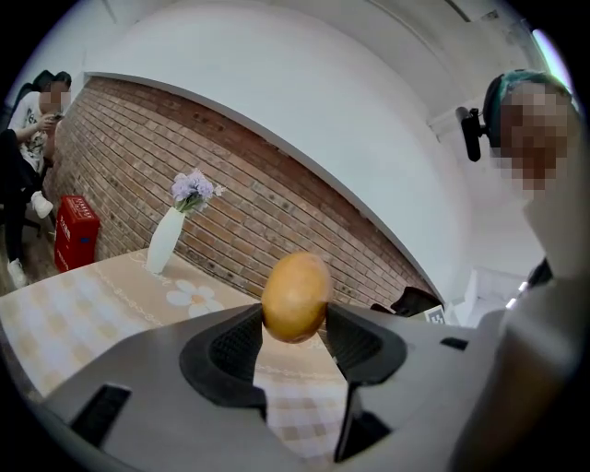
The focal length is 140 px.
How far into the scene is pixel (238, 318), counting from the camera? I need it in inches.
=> It's 2.7 in away.
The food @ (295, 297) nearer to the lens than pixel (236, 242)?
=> yes
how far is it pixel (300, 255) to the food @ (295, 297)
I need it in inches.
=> About 1.2 in, straight-line.
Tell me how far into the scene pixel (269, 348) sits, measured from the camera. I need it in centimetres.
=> 34.9 cm, roughly.
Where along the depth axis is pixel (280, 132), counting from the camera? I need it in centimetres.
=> Depth: 55.0 cm.
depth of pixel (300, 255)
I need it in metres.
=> About 0.106 m from the camera.
